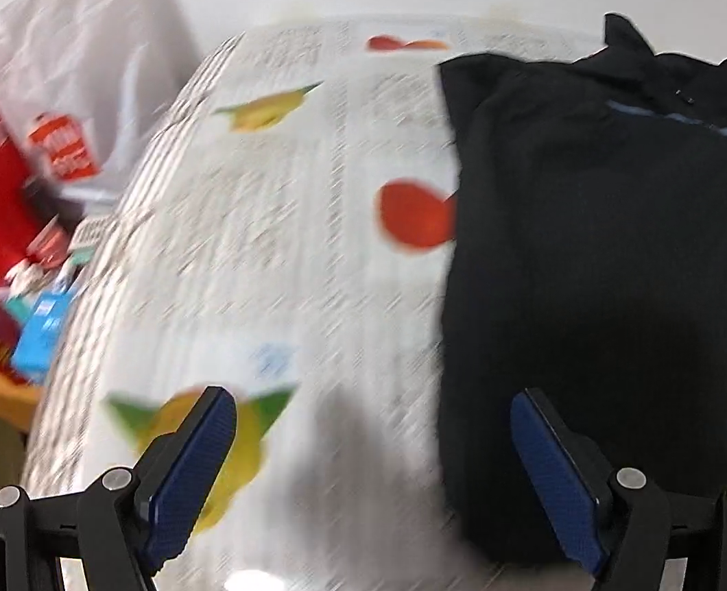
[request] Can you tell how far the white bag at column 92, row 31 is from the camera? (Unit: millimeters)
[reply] 301
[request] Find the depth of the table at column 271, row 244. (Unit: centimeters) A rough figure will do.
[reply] 21
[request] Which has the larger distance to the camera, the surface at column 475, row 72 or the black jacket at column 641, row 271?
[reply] surface at column 475, row 72
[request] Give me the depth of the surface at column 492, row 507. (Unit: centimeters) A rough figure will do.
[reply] 13
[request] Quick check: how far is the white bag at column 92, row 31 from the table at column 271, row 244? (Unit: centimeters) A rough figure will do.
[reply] 35
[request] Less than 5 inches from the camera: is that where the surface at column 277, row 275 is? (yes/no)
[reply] No.
